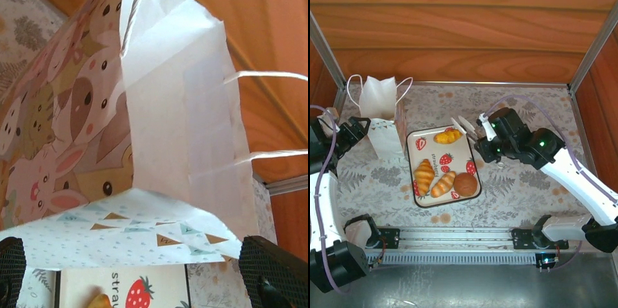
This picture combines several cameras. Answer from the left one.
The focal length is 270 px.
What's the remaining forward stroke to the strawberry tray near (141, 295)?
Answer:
20.8 centimetres
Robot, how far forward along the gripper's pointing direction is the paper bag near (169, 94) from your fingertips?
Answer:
19.6 centimetres
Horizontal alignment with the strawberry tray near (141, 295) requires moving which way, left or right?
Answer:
Right
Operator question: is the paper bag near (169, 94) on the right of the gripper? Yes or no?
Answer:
Yes
